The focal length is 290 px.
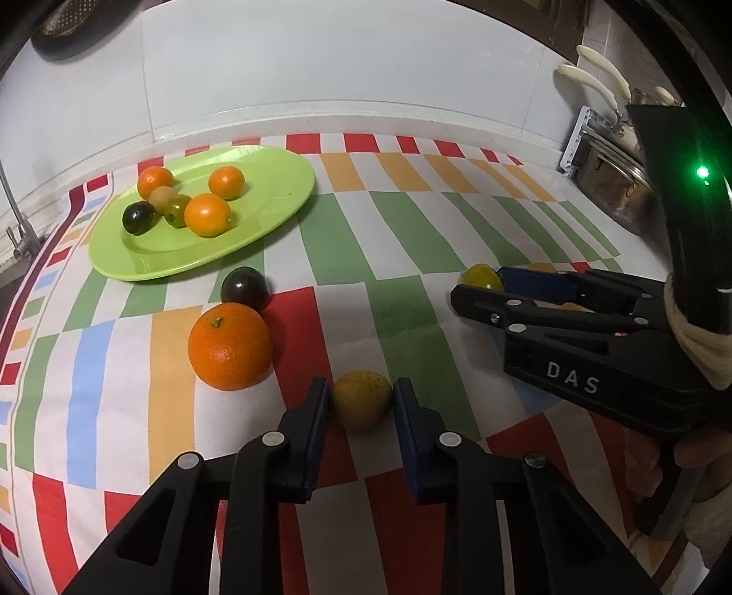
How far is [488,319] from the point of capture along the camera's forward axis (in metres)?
0.133

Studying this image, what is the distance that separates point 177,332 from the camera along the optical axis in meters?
0.138

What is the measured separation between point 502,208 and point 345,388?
264 mm

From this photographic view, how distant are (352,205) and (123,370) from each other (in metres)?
0.211

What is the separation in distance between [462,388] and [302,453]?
0.094 metres

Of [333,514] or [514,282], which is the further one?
[514,282]

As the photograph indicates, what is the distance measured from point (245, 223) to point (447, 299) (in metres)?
0.148

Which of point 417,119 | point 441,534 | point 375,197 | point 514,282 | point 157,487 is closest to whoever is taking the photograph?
point 157,487

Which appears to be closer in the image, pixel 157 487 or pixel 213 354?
pixel 157 487

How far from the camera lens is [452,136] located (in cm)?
37.5

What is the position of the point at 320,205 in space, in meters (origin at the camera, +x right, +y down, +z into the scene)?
(-0.038, -0.078, 0.231)

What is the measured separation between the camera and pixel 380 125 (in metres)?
0.341

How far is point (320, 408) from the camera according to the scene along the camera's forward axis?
0.094m

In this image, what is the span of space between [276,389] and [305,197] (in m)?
0.142

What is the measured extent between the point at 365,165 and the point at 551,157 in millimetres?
421

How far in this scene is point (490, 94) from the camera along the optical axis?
340 mm

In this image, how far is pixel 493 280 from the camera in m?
0.158

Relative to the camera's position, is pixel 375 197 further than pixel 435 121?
No

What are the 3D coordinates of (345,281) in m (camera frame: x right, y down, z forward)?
(-0.012, -0.010, 0.176)

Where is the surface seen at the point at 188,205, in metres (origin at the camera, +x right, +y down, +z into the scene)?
(-0.128, -0.069, 0.172)

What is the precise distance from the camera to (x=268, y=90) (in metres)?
0.276

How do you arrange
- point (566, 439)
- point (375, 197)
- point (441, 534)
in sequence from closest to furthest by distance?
point (441, 534) < point (566, 439) < point (375, 197)

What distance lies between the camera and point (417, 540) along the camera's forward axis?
85mm
